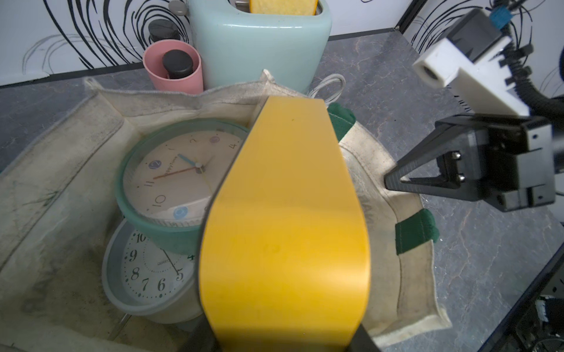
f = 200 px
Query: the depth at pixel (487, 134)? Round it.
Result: 0.17m
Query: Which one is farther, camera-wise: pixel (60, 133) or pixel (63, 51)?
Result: Pixel (63, 51)
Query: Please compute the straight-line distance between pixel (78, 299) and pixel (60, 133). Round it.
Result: 0.12m
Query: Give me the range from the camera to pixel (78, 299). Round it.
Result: 0.15m
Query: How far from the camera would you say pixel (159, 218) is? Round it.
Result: 0.13m
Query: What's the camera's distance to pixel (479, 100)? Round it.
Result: 0.17m
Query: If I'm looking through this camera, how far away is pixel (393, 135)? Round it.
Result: 0.48m
